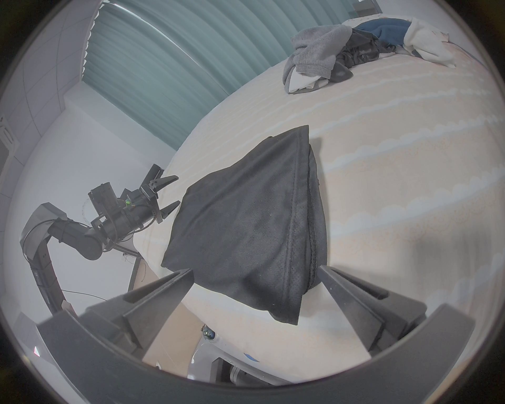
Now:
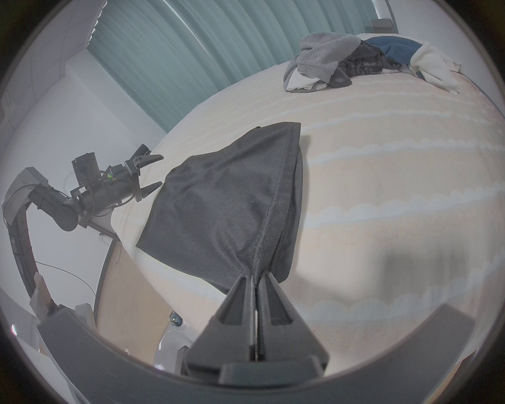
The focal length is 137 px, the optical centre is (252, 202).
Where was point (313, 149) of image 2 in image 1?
[330, 153]
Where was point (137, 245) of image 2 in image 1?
[163, 265]
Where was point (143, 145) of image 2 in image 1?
[155, 165]
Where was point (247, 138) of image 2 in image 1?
[260, 150]
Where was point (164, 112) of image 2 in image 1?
[170, 130]
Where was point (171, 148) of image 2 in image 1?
[183, 166]
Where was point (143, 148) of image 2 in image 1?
[155, 168]
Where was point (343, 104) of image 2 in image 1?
[350, 99]
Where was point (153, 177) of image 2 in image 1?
[170, 197]
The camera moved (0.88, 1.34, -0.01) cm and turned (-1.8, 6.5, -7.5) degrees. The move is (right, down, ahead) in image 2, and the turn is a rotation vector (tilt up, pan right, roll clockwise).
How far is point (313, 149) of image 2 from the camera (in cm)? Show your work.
In image 1: (330, 153)
Lens distortion: too large to triangulate
Estimated depth ≈ 15.8 cm
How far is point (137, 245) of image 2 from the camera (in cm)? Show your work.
In image 1: (163, 265)
Lens distortion: too large to triangulate
Estimated depth ≈ 23.5 cm
